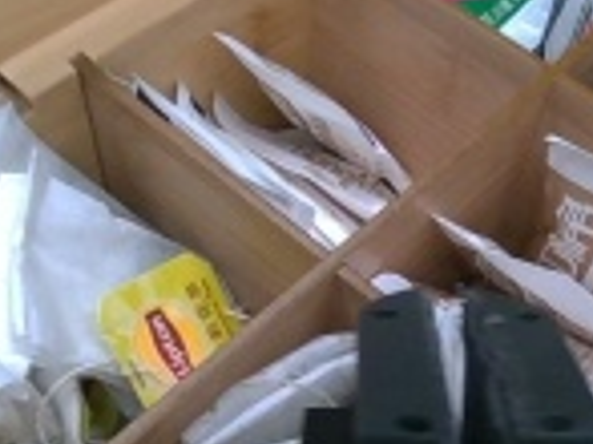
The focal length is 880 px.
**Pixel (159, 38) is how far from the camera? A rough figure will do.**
20 centimeters.

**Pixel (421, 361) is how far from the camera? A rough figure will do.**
10 centimeters.

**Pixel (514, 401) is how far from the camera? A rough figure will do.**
8 centimeters.

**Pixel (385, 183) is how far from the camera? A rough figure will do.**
22 centimeters.

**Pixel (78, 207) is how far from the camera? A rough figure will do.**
17 centimeters.

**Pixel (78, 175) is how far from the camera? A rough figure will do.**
18 centimeters.

